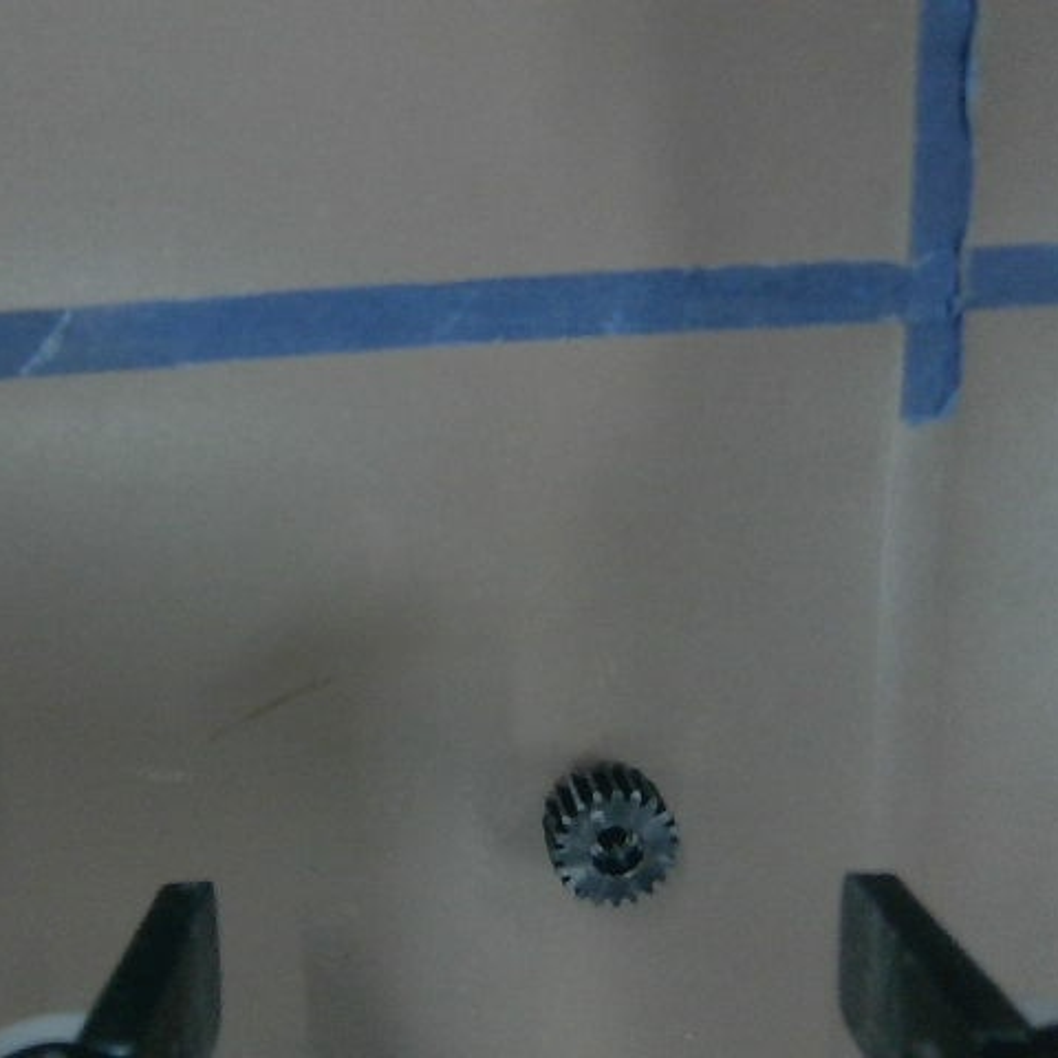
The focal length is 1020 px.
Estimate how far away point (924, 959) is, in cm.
12.0
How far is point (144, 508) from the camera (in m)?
0.16
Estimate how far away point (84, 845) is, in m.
0.17
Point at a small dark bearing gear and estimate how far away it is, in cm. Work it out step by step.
Position in the image: (609, 827)
Edge pixels: (591, 767), (630, 901)
Apparent span = √((630 - 591)² + (901 - 767)²) = 140 px
Real span ≈ 2.5 cm
Distance from the camera = focal length × real span / apparent span = 1020 × 2.5 / 140 = 18.2 cm
